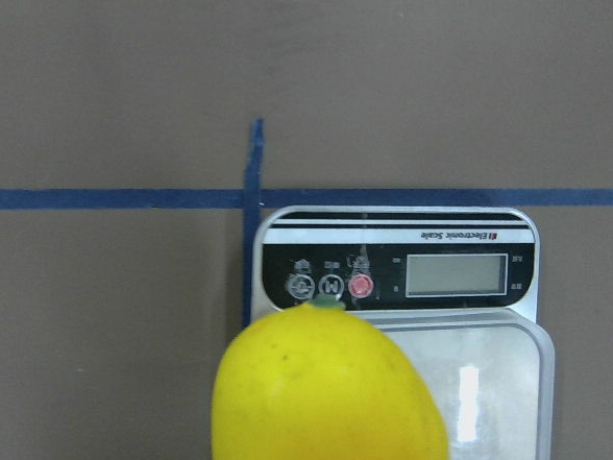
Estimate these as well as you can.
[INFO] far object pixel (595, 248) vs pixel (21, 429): pixel (595, 248)
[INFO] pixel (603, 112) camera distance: 0.266 m
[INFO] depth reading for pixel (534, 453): 0.257 m
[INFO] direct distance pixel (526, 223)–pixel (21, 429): 0.267 m
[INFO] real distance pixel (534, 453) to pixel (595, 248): 0.116 m
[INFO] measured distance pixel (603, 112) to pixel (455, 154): 0.090 m
